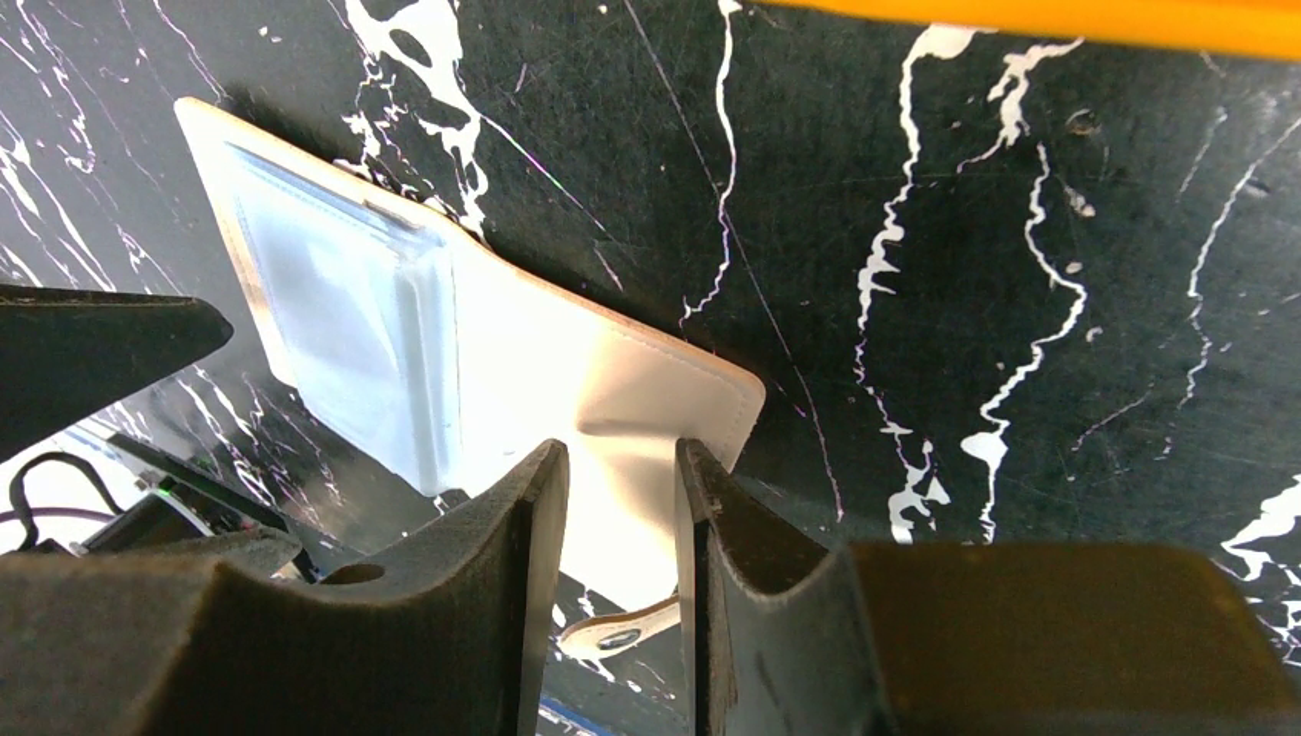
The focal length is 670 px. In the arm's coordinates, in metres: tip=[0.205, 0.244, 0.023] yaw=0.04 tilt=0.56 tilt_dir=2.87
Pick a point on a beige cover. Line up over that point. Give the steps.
Beige cover: pixel (576, 376)
Where the gripper would land: (632, 434)
Gap right in the image ≈ -0.015 m
Gap up in the image ≈ 0.012 m
Image right, in the arm's axes = (cos(yaw), sin(yaw)) = (cos(0.04), sin(0.04)) = (0.999, 0.040)
Image up, in the arm's axes = (-sin(yaw), cos(yaw)) = (-0.040, 0.999)
Move = gap right * image right + gap up * image up = -0.015 * (0.999, 0.040) + 0.012 * (-0.040, 0.999) = (-0.015, 0.011) m
Target = tip + move = (0.205, 0.244) + (-0.015, 0.011) = (0.190, 0.255) m
Length of the move = sqrt((-0.015)^2 + 0.011^2) = 0.019 m
Lined up already (within 0.02 m)? 0.019 < 0.02, so yes
